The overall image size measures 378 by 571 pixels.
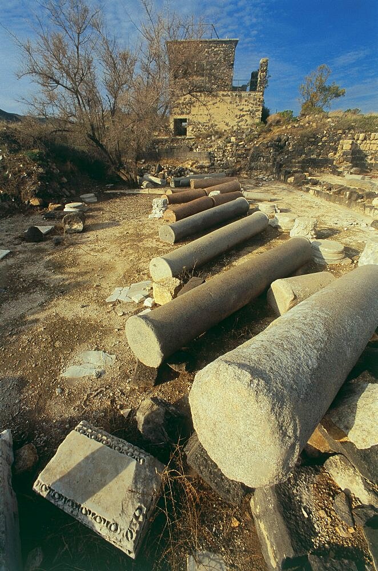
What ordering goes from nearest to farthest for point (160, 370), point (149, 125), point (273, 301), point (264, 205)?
point (160, 370) < point (273, 301) < point (264, 205) < point (149, 125)

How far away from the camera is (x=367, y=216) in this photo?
9.42 metres

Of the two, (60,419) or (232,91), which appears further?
(232,91)

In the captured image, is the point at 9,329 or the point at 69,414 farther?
the point at 9,329

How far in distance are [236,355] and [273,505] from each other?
3.74ft

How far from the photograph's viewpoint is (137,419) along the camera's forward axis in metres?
2.76

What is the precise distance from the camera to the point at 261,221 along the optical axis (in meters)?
7.66

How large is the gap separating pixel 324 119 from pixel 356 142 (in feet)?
10.4

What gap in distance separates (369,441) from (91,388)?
2.95m

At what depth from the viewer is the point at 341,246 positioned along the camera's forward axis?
20.5 ft

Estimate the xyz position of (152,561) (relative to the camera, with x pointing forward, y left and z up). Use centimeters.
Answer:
(196, 27, -200)

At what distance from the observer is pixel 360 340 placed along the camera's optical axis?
8.95 feet

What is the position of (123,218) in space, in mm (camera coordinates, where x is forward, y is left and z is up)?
(9578, 2318, 2379)

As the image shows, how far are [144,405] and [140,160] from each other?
55.1 feet

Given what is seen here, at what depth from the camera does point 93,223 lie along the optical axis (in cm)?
913

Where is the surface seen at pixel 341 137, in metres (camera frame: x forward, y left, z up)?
(17.08, -9.62, 9.37)

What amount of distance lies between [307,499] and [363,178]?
15.5 metres

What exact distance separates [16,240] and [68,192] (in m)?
5.01

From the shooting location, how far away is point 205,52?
2008 cm

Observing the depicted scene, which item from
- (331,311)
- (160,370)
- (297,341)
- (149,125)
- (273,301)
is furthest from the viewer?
(149,125)

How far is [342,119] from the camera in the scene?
1800cm

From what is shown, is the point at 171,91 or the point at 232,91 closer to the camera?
the point at 171,91

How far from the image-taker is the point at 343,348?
2.48 meters
